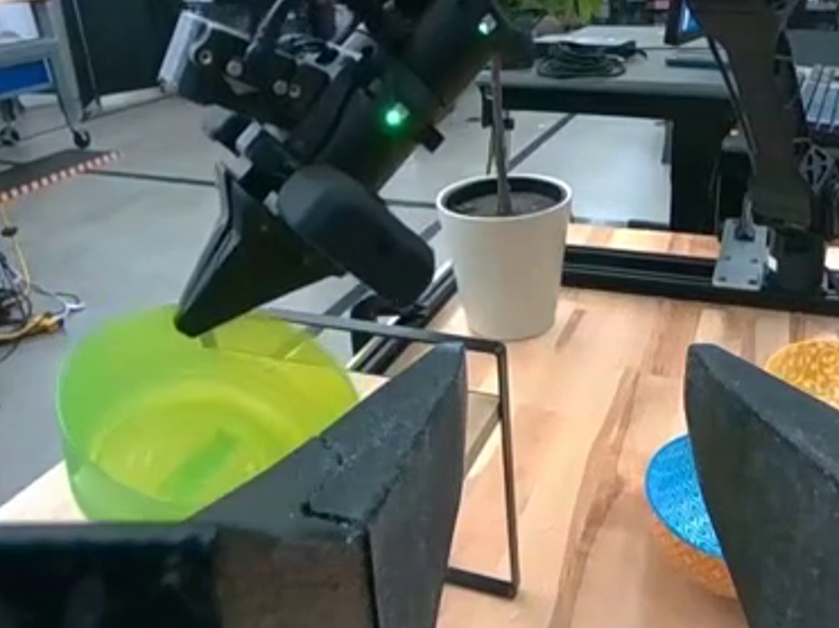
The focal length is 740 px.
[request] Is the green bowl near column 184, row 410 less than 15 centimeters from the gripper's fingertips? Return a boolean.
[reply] false
